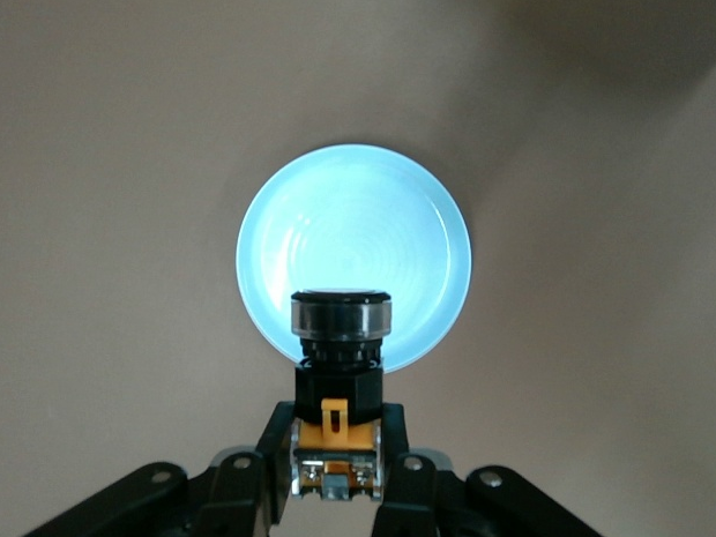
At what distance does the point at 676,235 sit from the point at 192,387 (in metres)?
0.431

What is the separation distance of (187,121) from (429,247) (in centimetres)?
21.4

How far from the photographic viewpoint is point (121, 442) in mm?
407

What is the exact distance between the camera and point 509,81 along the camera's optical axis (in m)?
0.342

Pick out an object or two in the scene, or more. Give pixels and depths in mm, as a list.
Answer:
- orange switch [340,367]: 144 mm

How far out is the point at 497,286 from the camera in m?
0.373

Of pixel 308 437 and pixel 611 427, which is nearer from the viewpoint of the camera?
pixel 308 437

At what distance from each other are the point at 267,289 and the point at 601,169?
11.24 inches

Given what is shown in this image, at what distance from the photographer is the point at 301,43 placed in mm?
340

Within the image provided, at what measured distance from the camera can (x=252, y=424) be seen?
401 mm

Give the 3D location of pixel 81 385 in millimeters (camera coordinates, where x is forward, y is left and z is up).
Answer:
(396, 245, -103)

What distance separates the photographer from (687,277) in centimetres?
36.9

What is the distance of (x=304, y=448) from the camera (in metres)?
0.139

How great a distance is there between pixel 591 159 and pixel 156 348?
1.295 feet

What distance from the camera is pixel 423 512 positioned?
9.0 centimetres

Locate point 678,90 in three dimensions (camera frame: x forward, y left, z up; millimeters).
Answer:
(341, -248, 138)

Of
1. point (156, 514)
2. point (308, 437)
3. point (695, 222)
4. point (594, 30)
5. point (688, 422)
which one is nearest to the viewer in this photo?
point (156, 514)

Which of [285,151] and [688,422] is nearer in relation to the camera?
[285,151]
